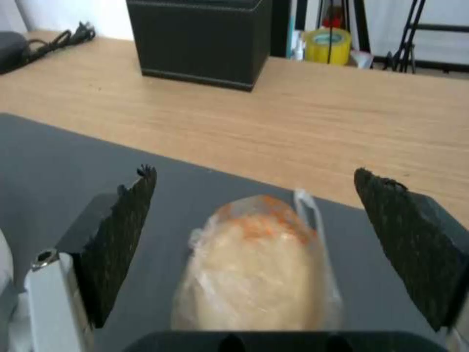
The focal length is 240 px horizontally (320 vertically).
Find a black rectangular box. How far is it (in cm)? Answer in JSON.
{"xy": [210, 42], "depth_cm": 34.9}
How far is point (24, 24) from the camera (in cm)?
59.4
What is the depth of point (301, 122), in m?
0.29
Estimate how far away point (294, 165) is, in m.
0.24
